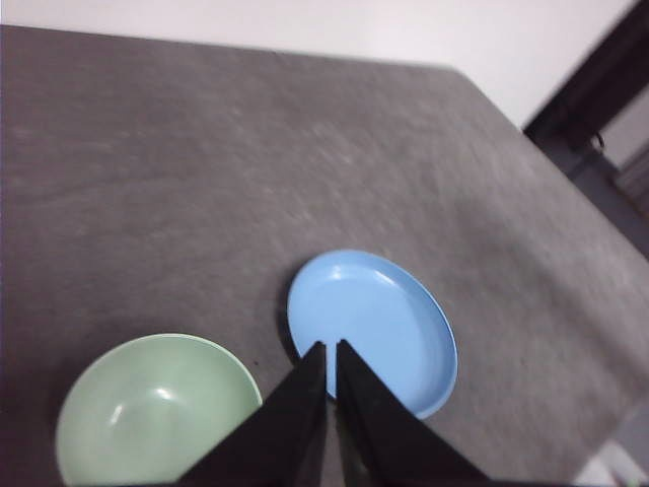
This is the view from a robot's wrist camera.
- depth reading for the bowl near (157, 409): 374 millimetres.
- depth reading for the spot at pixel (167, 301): 438 millimetres.
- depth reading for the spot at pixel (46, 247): 423 millimetres.
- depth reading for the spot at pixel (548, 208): 884 millimetres.
